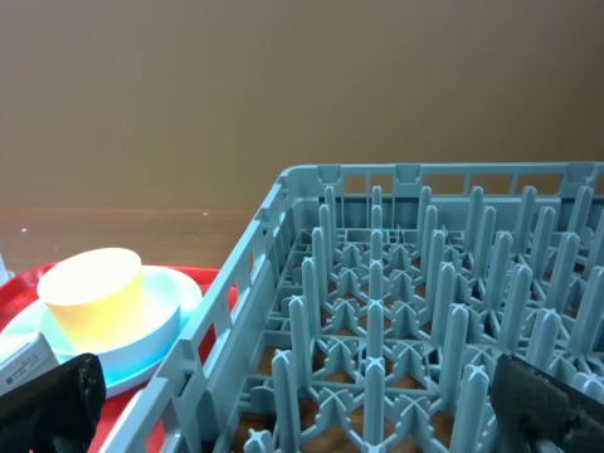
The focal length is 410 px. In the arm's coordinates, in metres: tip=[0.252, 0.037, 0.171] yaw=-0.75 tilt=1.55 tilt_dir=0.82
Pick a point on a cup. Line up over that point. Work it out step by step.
Cup: at (91, 290)
Going straight down, the gripper lands: below the picture
Gap right in the picture: about -0.165 m
Gap up in the picture: about 0.185 m
Picture right, in the arm's axes = (cos(yaw), sin(yaw)) = (cos(-0.75), sin(-0.75)) = (0.732, -0.682)
Picture up, in the arm's axes = (-sin(yaw), cos(yaw)) = (0.682, 0.732)
Move = gap right * picture right + gap up * picture up = -0.165 * (0.732, -0.682) + 0.185 * (0.682, 0.732) = (0.005, 0.248) m
Goal = tip + move = (0.252, 0.037) + (0.005, 0.248) = (0.257, 0.285) m
Length of the move = sqrt(0.005^2 + 0.248^2) = 0.248 m
Lined up before the move (within 0.02 m)? 0.248 >= 0.02, so no
